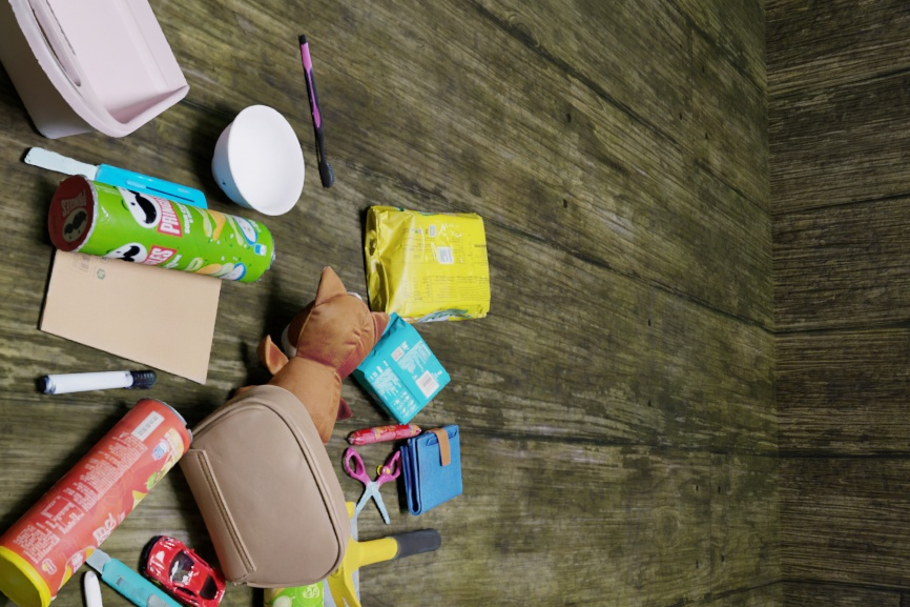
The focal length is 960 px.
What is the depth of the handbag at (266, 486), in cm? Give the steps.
Edge pixels: (239, 392), (316, 582)
Actual span ≈ 21.1 cm
Span in pixels = √((316 - 239)² + (582 - 392)²) = 205 px
Distance from the camera = focal length · actual span / span in pixels = 960 · 21.1 / 205 = 98.8 cm
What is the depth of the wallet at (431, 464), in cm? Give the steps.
Edge pixels: (426, 430), (426, 511)
Actual span ≈ 11.1 cm
Span in pixels = 511 - 430 = 81 px
Distance from the camera = focal length · actual span / span in pixels = 960 · 11.1 / 81 = 131.6 cm
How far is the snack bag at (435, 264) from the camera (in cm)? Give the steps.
Edge pixels: (365, 265), (489, 265)
Actual span ≈ 17.0 cm
Span in pixels = 489 - 365 = 124 px
Distance from the camera = focal length · actual span / span in pixels = 960 · 17.0 / 124 = 131.6 cm
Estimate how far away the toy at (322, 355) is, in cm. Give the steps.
Edge pixels: (387, 314), (307, 412)
Actual span ≈ 14.3 cm
Span in pixels = √((387 - 307)² + (412 - 314)²) = 127 px
Distance from the camera = focal length · actual span / span in pixels = 960 · 14.3 / 127 = 108.1 cm
